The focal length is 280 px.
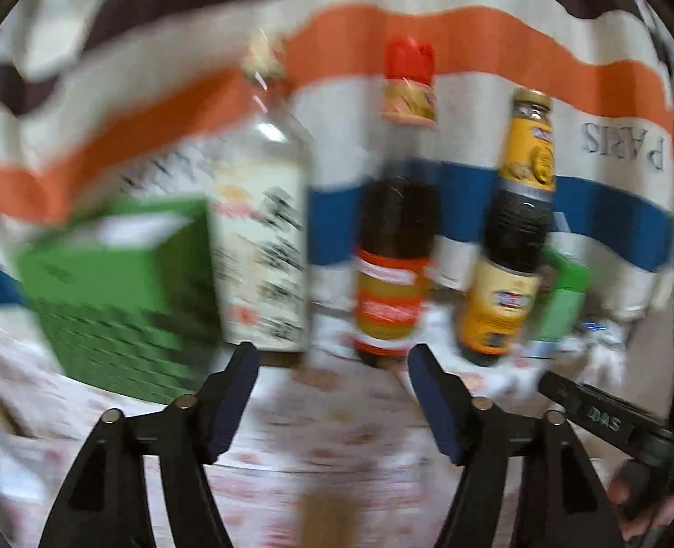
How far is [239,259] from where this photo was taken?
0.181 metres

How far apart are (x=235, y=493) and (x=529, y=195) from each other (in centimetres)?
39.5

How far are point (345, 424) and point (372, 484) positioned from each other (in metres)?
0.114

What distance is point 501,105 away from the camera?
0.157 m

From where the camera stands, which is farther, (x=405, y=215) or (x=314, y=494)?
(x=314, y=494)

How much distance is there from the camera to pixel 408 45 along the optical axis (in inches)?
5.32

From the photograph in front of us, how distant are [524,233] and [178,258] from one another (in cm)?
23.9

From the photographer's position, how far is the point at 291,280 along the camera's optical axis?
7.45 inches

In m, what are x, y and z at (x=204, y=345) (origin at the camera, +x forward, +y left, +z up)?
(0.182, 0.097, -0.053)

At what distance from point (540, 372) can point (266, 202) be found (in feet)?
0.982

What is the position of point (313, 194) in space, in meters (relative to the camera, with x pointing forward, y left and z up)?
(0.200, 0.017, 0.060)

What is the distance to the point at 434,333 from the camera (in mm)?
276

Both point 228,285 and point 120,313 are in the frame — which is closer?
point 120,313

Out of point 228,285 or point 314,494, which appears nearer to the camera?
point 228,285

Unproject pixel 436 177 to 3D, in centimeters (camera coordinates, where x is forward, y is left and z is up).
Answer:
(17.8, -7.0, 6.8)

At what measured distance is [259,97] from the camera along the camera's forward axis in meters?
0.149

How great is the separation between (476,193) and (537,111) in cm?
9.0

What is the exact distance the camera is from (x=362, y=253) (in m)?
0.202

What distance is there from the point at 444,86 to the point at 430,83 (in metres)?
0.042

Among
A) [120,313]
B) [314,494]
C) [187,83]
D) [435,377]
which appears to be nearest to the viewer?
[435,377]

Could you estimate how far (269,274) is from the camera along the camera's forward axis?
18.5 cm

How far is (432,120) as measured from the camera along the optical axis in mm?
157

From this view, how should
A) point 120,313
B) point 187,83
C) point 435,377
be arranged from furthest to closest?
point 187,83 → point 120,313 → point 435,377
